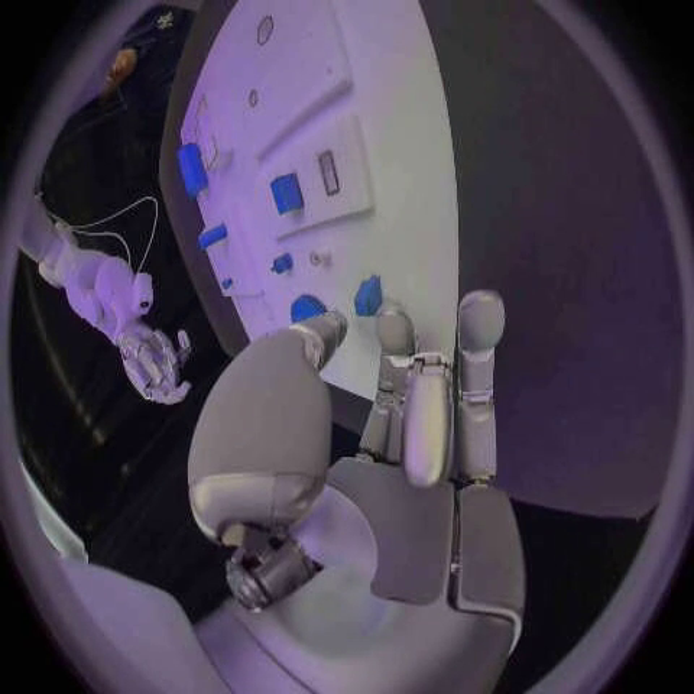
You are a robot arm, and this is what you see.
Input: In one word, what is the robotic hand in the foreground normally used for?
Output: Grasping
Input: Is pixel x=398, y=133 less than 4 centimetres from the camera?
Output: Nope
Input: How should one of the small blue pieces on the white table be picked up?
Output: Gently, between thumb and fingertips
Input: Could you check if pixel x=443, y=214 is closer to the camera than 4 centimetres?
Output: Nope
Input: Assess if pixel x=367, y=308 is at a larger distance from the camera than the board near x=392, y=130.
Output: Yep
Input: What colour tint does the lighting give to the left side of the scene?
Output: A purple tint
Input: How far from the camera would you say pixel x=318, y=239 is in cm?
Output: About 15.6 centimetres
